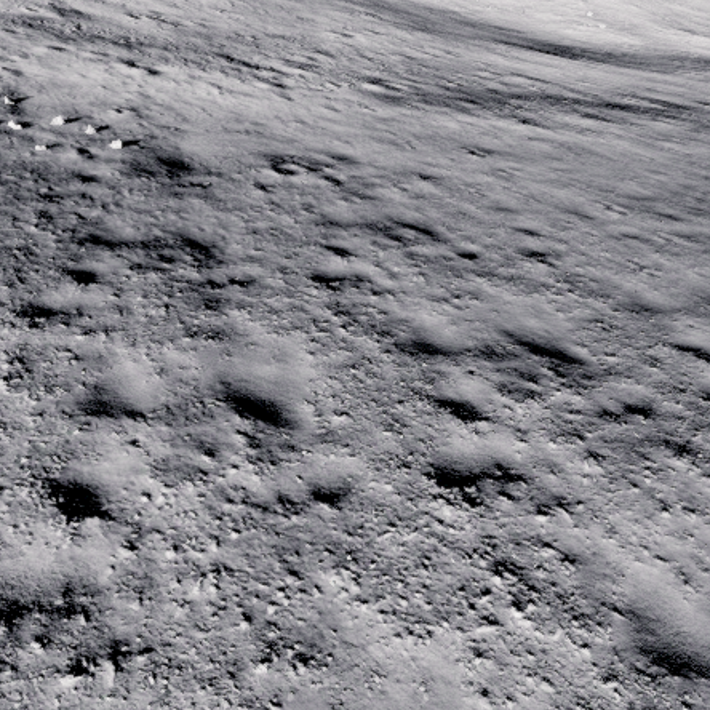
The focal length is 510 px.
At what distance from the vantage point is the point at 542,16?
185ft

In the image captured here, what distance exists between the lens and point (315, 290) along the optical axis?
7.96 metres

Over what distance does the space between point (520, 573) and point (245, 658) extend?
240 centimetres

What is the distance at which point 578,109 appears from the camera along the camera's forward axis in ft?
67.1

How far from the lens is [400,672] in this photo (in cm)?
389

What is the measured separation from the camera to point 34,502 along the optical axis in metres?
4.68

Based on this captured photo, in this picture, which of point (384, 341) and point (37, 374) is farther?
point (384, 341)

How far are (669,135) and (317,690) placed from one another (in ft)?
70.3

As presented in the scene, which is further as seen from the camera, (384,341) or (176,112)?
(176,112)

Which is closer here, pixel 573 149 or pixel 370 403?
pixel 370 403

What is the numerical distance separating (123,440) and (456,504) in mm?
3448

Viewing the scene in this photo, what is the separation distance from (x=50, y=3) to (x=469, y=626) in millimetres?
32748

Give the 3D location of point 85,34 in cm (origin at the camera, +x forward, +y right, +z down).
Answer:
(2181, -1174, -1399)

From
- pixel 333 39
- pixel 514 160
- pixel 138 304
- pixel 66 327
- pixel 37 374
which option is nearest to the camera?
pixel 37 374

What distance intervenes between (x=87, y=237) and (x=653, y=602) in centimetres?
918

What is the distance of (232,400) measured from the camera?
593cm

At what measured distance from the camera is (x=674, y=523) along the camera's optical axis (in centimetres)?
515

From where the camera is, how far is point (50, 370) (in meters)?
6.03

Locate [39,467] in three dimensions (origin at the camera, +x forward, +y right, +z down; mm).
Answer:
(4976, -3044, 1079)

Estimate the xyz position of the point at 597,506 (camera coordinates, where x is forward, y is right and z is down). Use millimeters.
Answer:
(5233, 2451, 1520)

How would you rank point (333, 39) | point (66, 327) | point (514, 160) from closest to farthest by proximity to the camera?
point (66, 327), point (514, 160), point (333, 39)

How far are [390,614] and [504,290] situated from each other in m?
5.78

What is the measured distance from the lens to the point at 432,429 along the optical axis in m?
5.86
